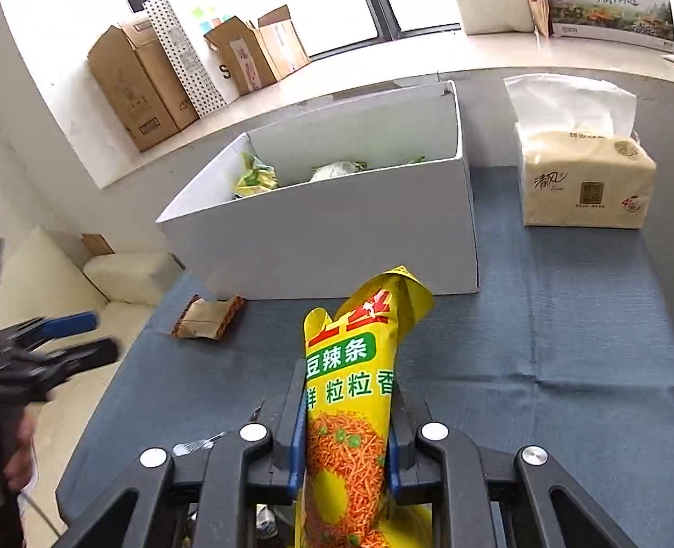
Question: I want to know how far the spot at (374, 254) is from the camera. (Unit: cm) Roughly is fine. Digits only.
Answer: 25

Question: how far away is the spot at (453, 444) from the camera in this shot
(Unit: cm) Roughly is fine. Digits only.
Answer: 7

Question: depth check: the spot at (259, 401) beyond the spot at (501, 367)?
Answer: yes

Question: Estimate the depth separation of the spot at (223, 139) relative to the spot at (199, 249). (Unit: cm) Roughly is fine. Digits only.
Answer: 20

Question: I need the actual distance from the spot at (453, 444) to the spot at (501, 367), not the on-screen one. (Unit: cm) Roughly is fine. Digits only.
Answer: 16

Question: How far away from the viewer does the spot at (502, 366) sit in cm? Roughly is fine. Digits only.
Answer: 20

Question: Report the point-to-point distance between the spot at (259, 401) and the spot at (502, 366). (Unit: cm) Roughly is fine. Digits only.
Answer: 19

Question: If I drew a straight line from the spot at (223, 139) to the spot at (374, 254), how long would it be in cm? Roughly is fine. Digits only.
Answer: 40

